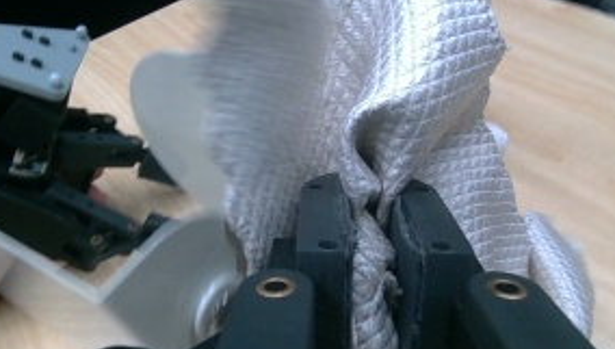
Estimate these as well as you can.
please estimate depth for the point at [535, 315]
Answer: 2.5 inches
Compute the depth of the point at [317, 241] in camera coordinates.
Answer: 3.2 inches
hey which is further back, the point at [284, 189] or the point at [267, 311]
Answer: the point at [284, 189]
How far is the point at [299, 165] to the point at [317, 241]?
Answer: 1.2 inches
